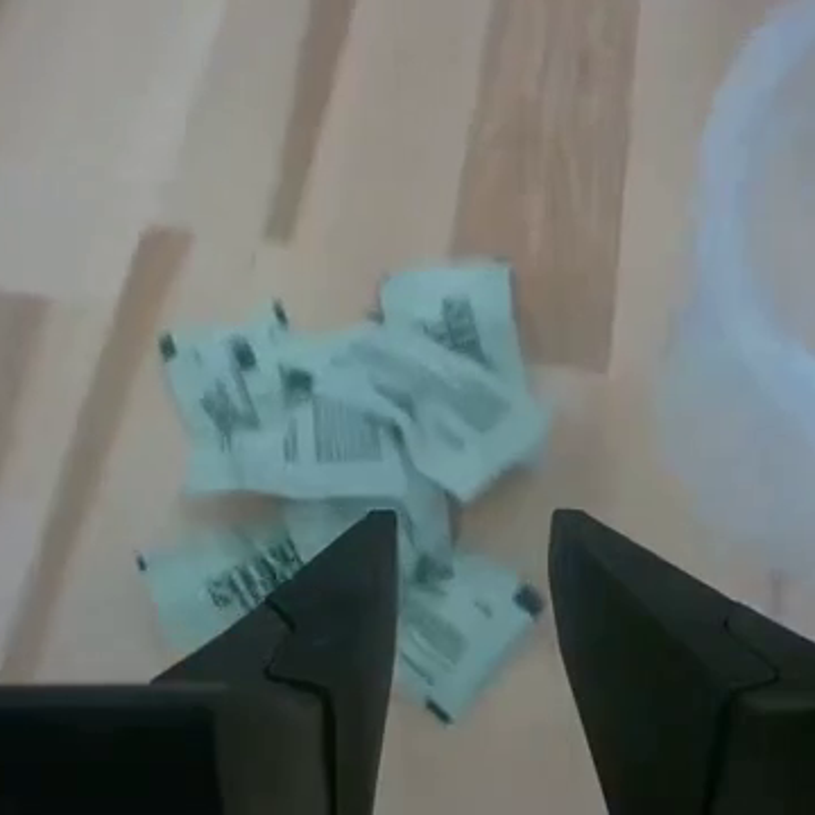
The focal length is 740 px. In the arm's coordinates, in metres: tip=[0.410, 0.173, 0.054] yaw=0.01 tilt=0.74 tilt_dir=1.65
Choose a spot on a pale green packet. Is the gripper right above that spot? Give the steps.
Pale green packet: pixel (472, 612)
Going straight down, the gripper lands at: (471, 592)
Gap right in the image ≈ 0.000 m
Gap up in the image ≈ -0.004 m
Image right, in the arm's axes = (cos(yaw), sin(yaw)) = (cos(0.01), sin(0.01)) = (1.000, 0.010)
Image up, in the arm's axes = (-sin(yaw), cos(yaw)) = (-0.010, 1.000)
Move = gap right × image right + gap up × image up = 0.000 × (1.000, 0.010) + (-0.004) × (-0.010, 1.000) = (0.000, -0.004) m
New position = tip + move = (0.410, 0.173) + (0.000, -0.004) = (0.410, 0.169) m
Length of the move = √(0.000² + (-0.004)²) = 0.004 m
Lined up (within 0.02 m)? 0.004 < 0.02, so yes
